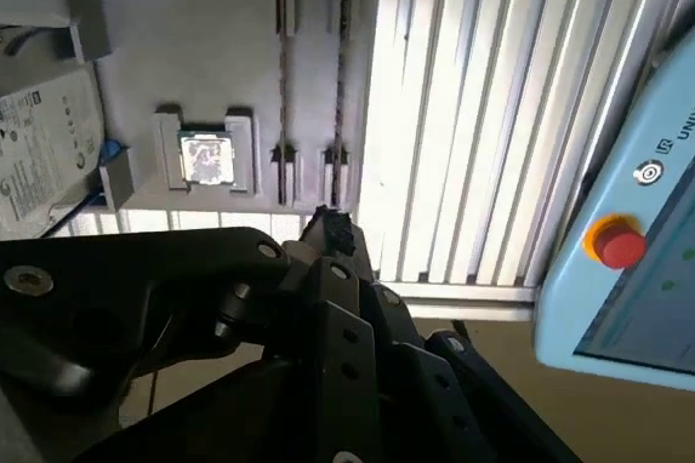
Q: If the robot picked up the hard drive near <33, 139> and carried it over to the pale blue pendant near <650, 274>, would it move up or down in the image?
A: Down.
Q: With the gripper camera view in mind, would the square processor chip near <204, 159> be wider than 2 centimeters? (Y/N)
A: Y.
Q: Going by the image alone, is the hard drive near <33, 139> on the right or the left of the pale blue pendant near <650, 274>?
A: Left.
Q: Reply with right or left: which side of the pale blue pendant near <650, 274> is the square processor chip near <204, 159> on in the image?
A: Left.
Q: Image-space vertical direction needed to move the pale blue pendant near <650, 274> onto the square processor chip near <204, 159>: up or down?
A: Up.
